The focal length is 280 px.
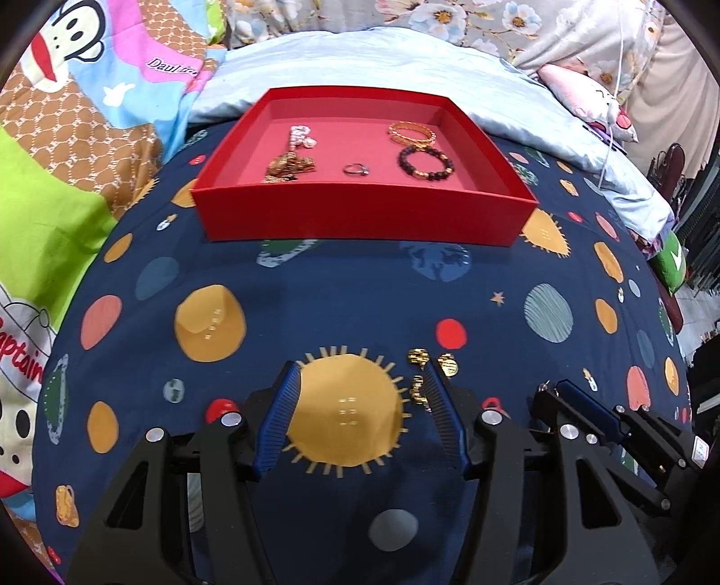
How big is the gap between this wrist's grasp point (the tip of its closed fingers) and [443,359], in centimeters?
5.2

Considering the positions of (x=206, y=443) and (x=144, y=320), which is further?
(x=144, y=320)

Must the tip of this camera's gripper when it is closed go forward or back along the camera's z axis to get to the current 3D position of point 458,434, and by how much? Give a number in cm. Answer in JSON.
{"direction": "back", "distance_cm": 6.1}

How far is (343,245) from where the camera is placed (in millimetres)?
184

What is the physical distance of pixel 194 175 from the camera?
0.235 metres

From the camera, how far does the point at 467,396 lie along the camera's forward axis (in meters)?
0.087

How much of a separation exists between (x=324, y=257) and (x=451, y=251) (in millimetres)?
87

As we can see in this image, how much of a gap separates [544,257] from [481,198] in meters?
0.098

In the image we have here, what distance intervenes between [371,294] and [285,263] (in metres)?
0.059

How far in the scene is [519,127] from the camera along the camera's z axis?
0.319 meters

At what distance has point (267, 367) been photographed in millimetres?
140

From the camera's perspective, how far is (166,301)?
5.95 inches

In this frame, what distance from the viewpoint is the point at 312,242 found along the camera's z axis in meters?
0.184

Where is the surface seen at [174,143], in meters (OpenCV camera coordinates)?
(-0.251, -0.201, 0.273)

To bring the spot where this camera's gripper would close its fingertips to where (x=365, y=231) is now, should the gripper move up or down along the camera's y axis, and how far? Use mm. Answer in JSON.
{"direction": "up", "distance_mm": 75}

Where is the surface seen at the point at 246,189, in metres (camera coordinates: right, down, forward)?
(-0.068, -0.061, 0.147)

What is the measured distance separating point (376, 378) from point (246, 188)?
0.132 m

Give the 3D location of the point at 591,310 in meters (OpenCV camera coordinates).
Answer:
(0.199, 0.016, 0.176)

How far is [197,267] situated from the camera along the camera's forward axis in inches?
6.64

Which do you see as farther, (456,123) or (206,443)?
(456,123)

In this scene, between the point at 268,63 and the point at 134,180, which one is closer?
the point at 134,180

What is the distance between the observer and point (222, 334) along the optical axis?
14.6 centimetres

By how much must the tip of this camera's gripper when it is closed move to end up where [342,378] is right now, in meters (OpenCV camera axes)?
(-0.009, 0.011, 0.010)

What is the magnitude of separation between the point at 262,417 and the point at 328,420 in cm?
5.8

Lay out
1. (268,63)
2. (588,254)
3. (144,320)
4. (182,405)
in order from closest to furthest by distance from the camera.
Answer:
(182,405), (144,320), (588,254), (268,63)

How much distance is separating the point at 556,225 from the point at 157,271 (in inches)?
14.46

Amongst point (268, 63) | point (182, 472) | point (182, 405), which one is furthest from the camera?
point (268, 63)
